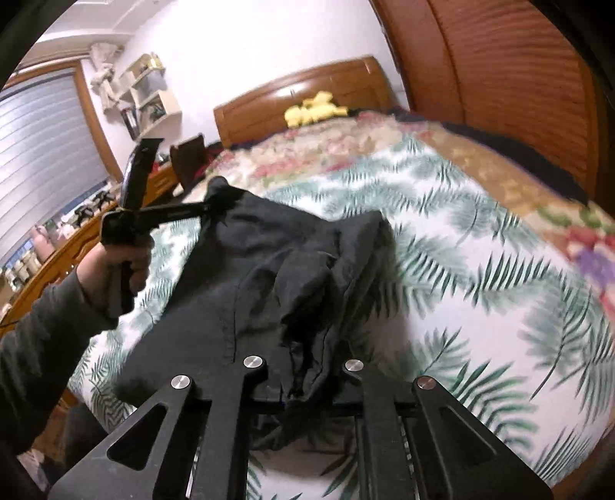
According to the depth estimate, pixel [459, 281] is 22 cm from the camera.
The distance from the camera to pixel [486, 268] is 20 cm.
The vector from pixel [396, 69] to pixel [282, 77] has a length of 98 cm.
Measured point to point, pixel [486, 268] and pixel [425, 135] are 54 cm apart.
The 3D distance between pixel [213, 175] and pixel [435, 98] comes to 146 cm.
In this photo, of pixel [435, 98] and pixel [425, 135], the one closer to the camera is pixel [425, 135].
